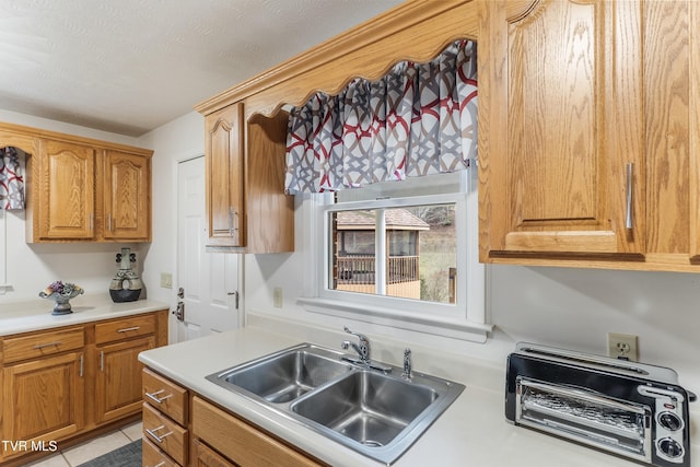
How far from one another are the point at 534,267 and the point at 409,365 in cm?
60

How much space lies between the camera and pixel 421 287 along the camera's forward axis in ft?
5.42

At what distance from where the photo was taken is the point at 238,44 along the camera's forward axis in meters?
1.73

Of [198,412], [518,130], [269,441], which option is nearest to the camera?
[518,130]

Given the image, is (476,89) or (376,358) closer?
(476,89)

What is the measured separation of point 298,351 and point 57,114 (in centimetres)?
263

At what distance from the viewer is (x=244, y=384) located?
151 centimetres

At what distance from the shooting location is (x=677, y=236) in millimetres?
738

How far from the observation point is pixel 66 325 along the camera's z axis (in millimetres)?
2328

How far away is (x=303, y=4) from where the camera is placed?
4.74 ft

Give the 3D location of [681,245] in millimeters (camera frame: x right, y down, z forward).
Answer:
(691, 25, 735)

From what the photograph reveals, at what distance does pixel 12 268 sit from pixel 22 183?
64 cm

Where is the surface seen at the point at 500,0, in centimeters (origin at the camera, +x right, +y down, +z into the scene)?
(41, -63, 95)

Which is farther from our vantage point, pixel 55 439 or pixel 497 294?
pixel 55 439

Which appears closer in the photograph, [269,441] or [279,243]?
[269,441]

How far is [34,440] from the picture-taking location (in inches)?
87.6

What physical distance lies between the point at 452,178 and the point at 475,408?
885 millimetres

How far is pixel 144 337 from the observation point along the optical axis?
2.74 m

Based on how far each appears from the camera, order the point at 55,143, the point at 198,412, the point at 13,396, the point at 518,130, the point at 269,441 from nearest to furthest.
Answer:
the point at 518,130, the point at 269,441, the point at 198,412, the point at 13,396, the point at 55,143

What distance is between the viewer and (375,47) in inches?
49.0

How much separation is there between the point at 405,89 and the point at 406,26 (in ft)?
0.91

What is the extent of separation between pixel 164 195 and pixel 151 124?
1.98ft

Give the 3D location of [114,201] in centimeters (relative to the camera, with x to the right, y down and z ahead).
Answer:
(-191, -26, 286)
